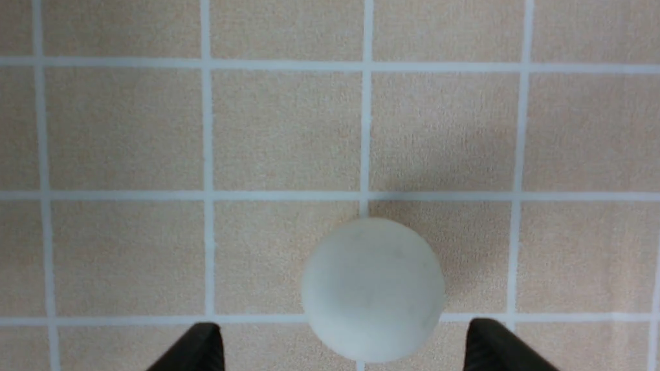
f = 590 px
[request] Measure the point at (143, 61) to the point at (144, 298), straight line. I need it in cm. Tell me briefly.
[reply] About 7 centimeters.
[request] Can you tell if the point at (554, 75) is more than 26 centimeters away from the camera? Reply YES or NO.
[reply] NO.
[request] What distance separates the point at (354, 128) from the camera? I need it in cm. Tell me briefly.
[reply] Its depth is about 18 centimeters.
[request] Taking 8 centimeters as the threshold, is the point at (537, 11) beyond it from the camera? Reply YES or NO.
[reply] YES.
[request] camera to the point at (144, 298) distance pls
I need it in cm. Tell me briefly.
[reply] Maybe 18 centimeters.
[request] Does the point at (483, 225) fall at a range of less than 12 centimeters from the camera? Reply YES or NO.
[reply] NO.
